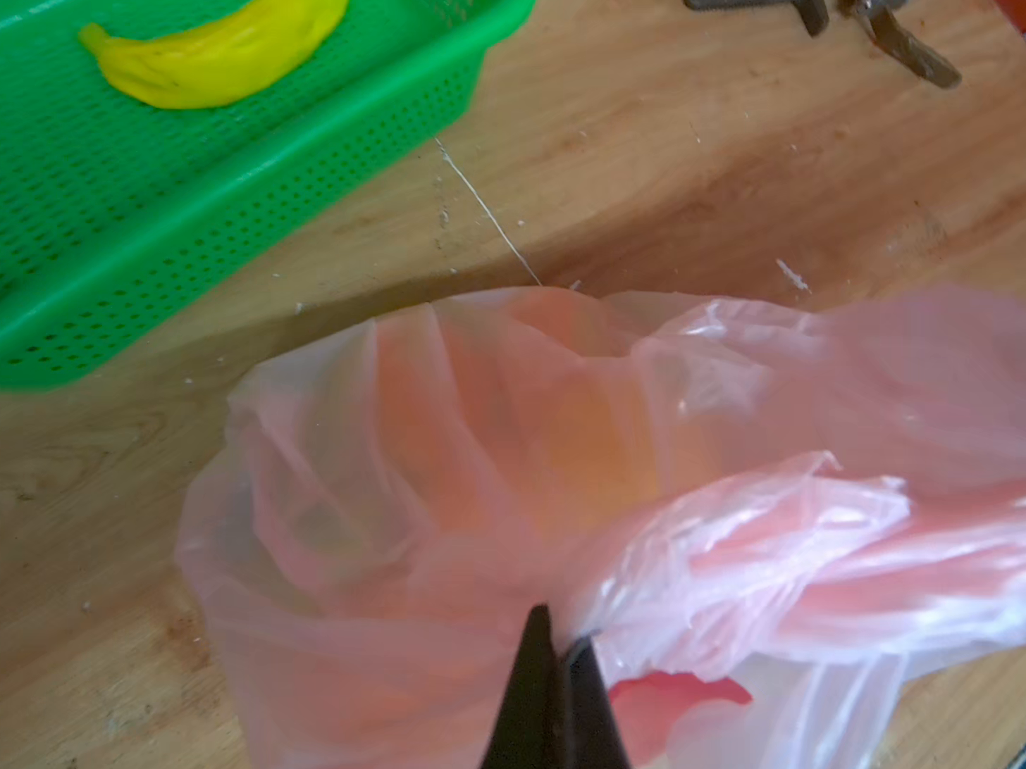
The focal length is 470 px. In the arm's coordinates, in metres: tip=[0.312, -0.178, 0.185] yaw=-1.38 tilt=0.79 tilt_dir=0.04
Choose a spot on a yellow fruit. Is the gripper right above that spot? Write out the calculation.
Yellow fruit: pixel (201, 68)
Where the gripper would land: (499, 564)
Offset right in the picture ≈ -0.176 m
Offset up in the picture ≈ 0.246 m
Picture right, in the arm's axes = (cos(yaw), sin(yaw)) = (cos(-1.38), sin(-1.38)) = (0.190, -0.982)
Picture up, in the arm's axes = (-sin(yaw), cos(yaw)) = (0.982, 0.190)
Move = offset right * picture right + offset up * picture up = -0.176 * (0.190, -0.982) + 0.246 * (0.982, 0.190) = (0.208, 0.220) m
Target = tip + move = (0.312, -0.178) + (0.208, 0.220) = (0.520, 0.042) m
Length of the move = sqrt(0.208^2 + 0.220^2) = 0.303 m
Lined up (within 0.02 m)? 0.303 >= 0.02, so no
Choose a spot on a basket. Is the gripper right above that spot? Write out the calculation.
Basket: pixel (60, 206)
Where the gripper would land: (499, 564)
Offset right in the picture ≈ -0.246 m
Offset up in the picture ≈ 0.174 m
Picture right, in the arm's axes = (cos(yaw), sin(yaw)) = (cos(-1.38), sin(-1.38)) = (0.190, -0.982)
Picture up, in the arm's axes = (-sin(yaw), cos(yaw)) = (0.982, 0.190)
Move = offset right * picture right + offset up * picture up = -0.246 * (0.190, -0.982) + 0.174 * (0.982, 0.190) = (0.124, 0.275) m
Target = tip + move = (0.312, -0.178) + (0.124, 0.275) = (0.436, 0.097) m
Length of the move = sqrt(0.124^2 + 0.275^2) = 0.302 m
Lined up (within 0.02 m)? 0.302 >= 0.02, so no
